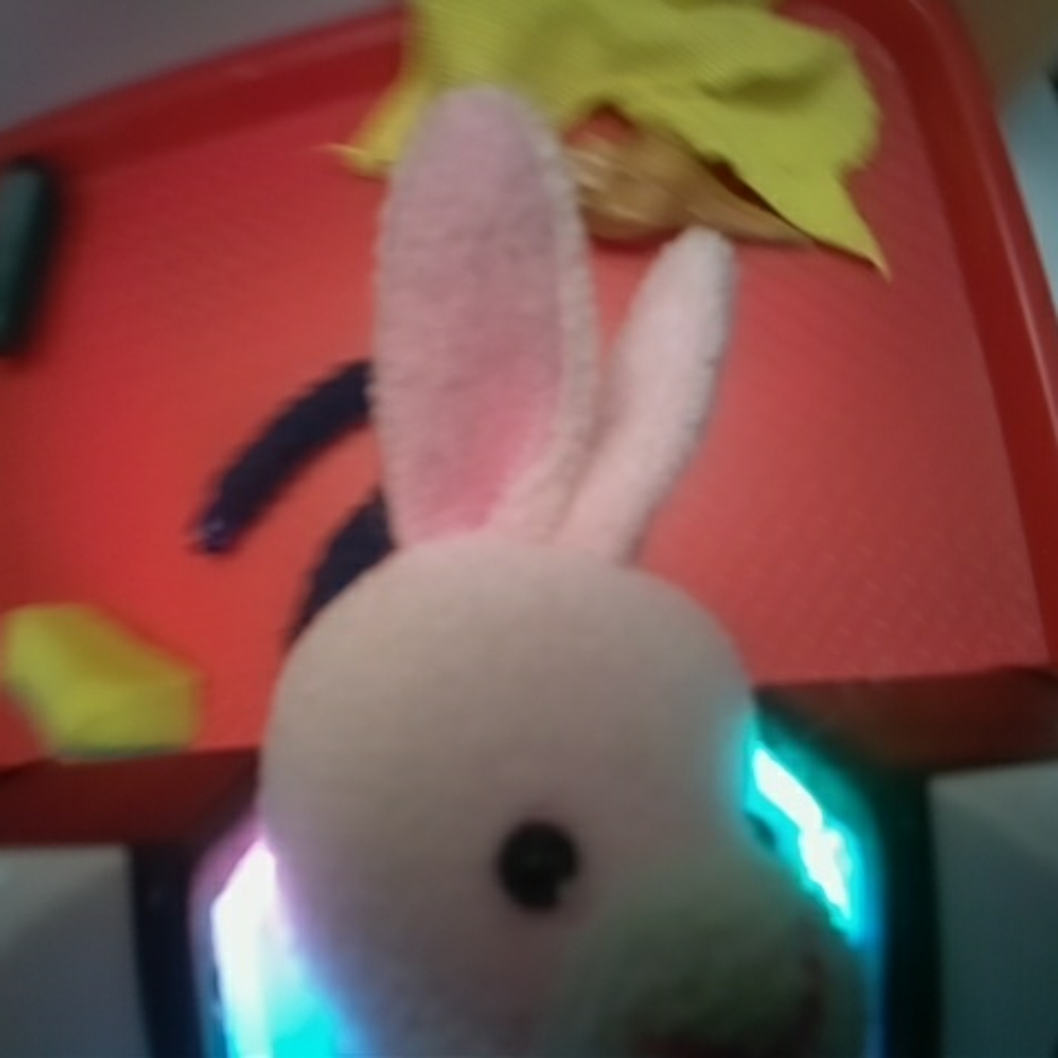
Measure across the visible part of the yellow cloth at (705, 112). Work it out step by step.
True span: about 15.2 cm
Endpoints: (406, 58), (874, 143)
Span in the image = sqrt((874 - 406)^2 + (143 - 58)^2) = 476 px
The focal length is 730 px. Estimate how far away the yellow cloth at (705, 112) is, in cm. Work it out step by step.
Depth = focal length * true span / span in the image = 730 * 15.2 / 476 = 23.3 cm
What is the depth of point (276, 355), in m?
0.24
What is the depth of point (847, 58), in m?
0.22
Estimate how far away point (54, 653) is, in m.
0.21
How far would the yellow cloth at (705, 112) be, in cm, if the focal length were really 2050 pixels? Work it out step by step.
Depth = focal length * true span / span in the image = 2050 * 15.2 / 476 = 65.5 cm
